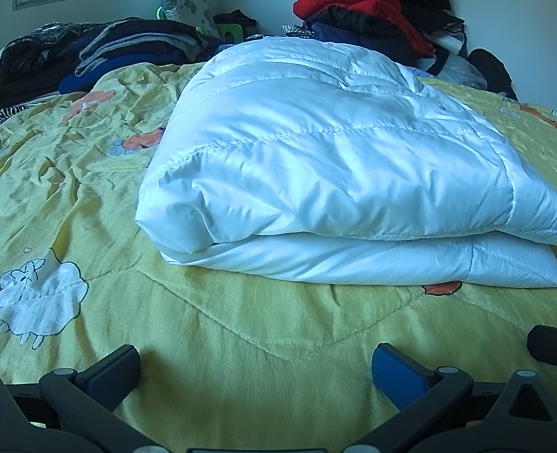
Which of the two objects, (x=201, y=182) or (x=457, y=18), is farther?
(x=457, y=18)

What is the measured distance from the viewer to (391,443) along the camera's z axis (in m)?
0.061

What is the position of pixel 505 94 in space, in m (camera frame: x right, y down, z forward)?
(1.263, -0.766, 1.620)

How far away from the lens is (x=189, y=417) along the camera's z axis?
0.120 meters

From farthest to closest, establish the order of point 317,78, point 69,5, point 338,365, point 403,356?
point 69,5, point 317,78, point 338,365, point 403,356

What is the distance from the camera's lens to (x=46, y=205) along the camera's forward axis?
233mm

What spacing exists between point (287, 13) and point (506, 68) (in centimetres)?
153.2

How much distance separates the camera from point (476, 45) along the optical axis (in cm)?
174.4

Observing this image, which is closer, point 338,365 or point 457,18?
point 338,365

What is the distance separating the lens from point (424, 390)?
97 mm

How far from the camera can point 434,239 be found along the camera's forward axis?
0.574 feet

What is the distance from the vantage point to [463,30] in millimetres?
1708

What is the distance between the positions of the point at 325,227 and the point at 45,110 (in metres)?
0.591

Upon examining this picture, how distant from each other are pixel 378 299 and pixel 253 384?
79 mm

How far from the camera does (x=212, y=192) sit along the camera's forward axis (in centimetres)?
15.6

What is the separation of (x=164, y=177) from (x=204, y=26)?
7.285 ft

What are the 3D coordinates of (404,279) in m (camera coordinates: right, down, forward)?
(0.066, 0.026, 0.179)

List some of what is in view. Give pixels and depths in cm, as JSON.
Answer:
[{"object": "yellow bedspread", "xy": [213, 328], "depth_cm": 15.6}, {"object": "white padded jacket", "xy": [333, 160], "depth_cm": 15.0}]
